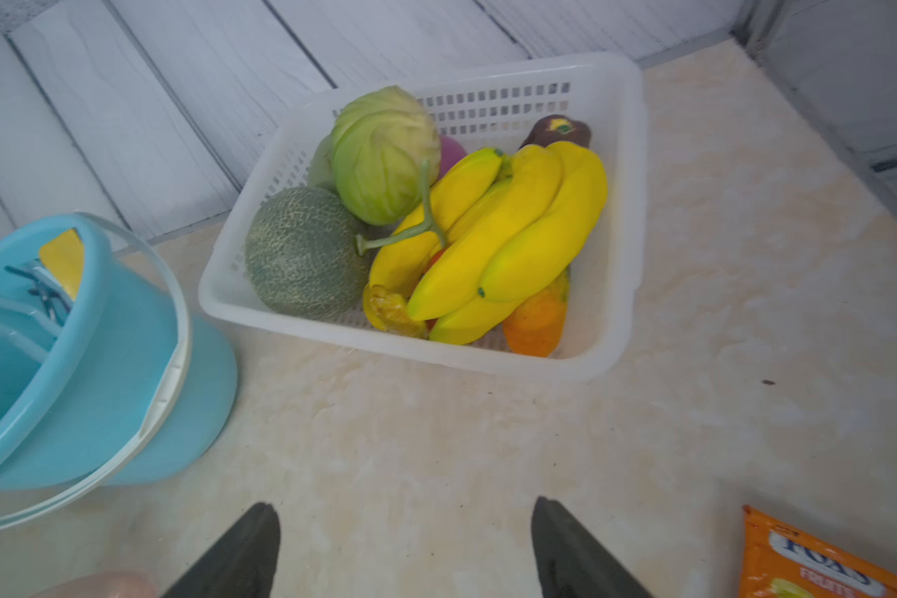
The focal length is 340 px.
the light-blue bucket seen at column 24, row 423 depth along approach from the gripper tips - 8.5 centimeters.
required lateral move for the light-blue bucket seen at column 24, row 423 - Left.
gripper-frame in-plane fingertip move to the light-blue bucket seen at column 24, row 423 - Left: 22.1 centimeters and down: 5.3 centimeters.
